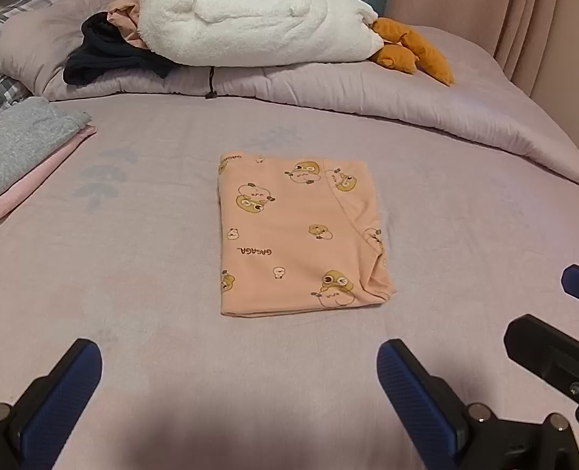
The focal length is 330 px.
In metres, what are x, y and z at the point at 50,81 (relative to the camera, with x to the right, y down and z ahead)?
(-0.523, -0.363, 0.539)

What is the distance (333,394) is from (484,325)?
20.9 cm

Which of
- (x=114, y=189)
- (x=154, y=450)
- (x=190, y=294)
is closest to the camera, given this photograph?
(x=154, y=450)

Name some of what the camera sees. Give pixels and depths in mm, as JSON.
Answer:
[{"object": "peach printed garment", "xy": [299, 236], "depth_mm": 349}]

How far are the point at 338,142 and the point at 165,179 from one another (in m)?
0.289

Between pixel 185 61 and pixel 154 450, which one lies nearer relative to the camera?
pixel 154 450

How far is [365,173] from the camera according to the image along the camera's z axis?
0.411 metres

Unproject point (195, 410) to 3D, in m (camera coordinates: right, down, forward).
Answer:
(-0.075, 0.147, 0.238)

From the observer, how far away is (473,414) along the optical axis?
6.9 cm

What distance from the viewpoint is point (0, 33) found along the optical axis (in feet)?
1.459

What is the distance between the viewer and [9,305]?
0.854ft

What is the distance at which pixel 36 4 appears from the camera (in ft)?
1.983

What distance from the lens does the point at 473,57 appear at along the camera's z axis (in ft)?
3.095

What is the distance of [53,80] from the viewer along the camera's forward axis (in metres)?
0.537

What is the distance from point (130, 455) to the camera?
0.199 meters

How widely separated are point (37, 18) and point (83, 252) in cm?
68.8

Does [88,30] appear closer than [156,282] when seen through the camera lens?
No

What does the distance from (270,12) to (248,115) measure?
20.2 cm
